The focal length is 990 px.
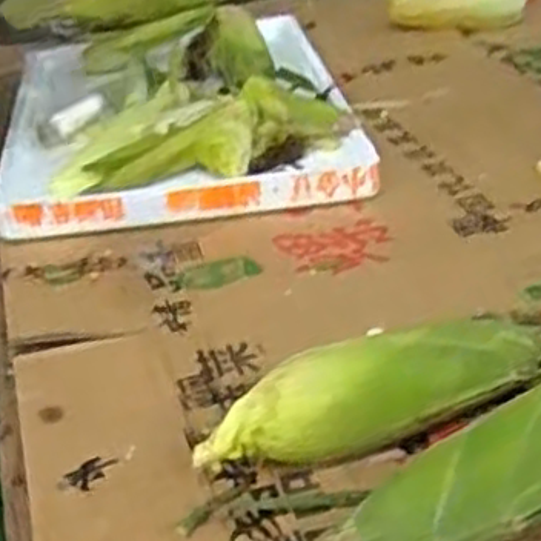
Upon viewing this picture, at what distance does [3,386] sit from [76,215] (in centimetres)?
21.8

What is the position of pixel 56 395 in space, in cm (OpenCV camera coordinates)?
(-16.3, 9.5, 74.1)

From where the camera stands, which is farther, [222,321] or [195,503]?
[222,321]

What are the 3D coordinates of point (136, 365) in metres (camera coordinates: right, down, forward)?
(-0.106, 0.074, 0.774)

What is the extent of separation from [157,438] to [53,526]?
0.316ft

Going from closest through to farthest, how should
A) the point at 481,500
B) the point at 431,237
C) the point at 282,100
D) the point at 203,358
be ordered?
the point at 481,500
the point at 203,358
the point at 431,237
the point at 282,100

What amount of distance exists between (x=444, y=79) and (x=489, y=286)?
0.483m

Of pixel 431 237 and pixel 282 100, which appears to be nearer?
pixel 431 237

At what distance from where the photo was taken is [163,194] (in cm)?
95.5

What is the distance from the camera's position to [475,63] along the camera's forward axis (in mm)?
1286

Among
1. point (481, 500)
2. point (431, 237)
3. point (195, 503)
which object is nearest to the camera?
point (481, 500)

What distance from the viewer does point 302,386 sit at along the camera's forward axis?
63.7 centimetres

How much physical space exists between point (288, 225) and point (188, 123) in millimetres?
158

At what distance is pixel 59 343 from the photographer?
801mm

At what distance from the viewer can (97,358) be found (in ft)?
2.578

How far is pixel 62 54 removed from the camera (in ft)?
4.437

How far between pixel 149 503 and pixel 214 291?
261 mm

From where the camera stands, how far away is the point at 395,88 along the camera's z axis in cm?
123.1

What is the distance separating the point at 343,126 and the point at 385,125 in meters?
0.111

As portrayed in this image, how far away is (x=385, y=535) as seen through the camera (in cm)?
55.6

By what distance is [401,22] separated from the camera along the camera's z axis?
57.21 inches

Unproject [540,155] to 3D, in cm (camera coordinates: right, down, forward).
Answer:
(27.4, -11.8, 103.4)
